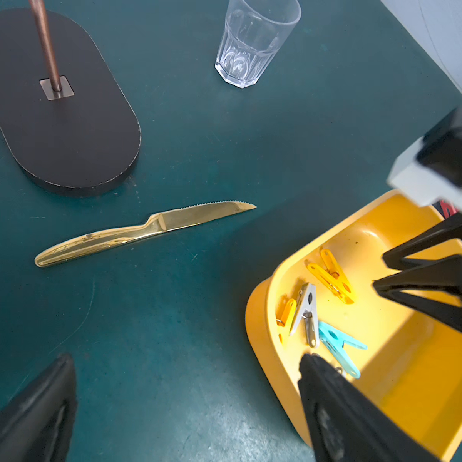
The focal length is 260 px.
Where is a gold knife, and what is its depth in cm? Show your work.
Position in the image: (163, 222)
Edge pixels: (35, 258), (240, 201)
Size in the image = √((240 − 35)² + (258 − 201)²) = 213 px
True size ≈ 19.7 cm
Depth = focal length × true size / size in the image = 260 × 19.7 / 213 = 24.0 cm
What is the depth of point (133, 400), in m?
0.194
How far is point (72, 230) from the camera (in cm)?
22.6
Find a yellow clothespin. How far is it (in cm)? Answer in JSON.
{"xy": [332, 278], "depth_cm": 26.6}
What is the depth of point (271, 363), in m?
0.196
